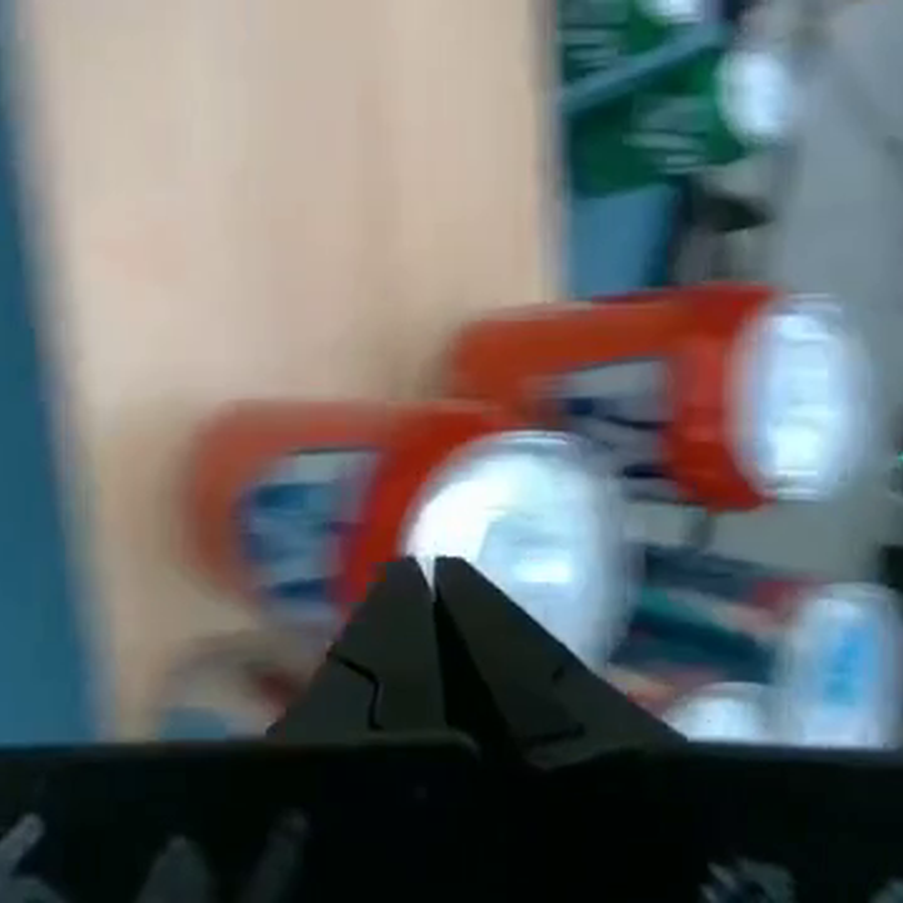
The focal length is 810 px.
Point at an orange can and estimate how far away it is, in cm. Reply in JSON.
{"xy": [706, 377], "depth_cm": 20.3}
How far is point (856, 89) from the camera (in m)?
2.15
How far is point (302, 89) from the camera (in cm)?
26.0
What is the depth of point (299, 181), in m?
0.26
